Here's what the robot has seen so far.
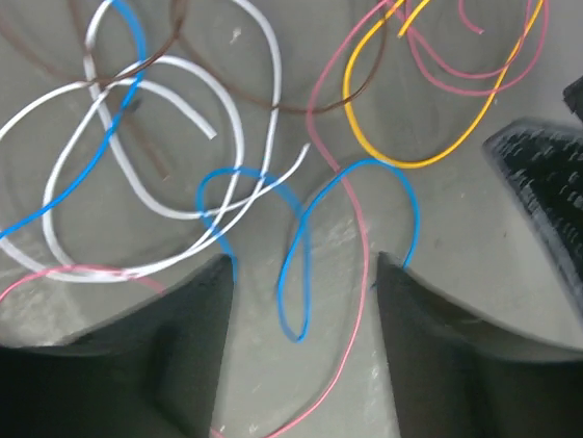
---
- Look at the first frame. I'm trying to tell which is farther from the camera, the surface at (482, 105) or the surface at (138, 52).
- The surface at (482, 105)
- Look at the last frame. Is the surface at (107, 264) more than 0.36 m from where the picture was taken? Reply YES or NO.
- NO
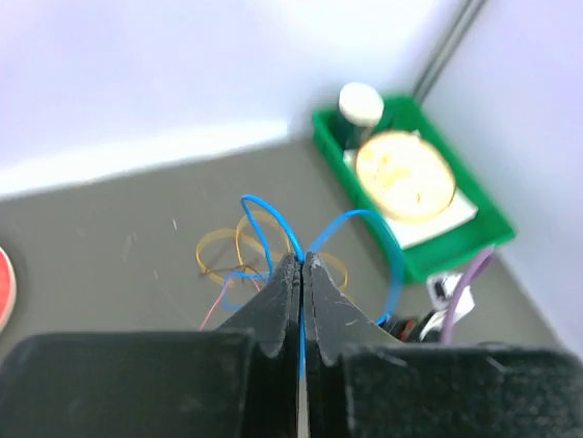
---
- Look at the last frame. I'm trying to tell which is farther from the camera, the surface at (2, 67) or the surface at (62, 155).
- The surface at (62, 155)
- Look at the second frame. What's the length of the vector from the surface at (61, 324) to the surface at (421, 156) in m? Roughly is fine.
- 0.69 m
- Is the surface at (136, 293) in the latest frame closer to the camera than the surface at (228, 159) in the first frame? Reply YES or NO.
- NO
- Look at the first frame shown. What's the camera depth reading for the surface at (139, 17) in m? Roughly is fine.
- 0.17 m
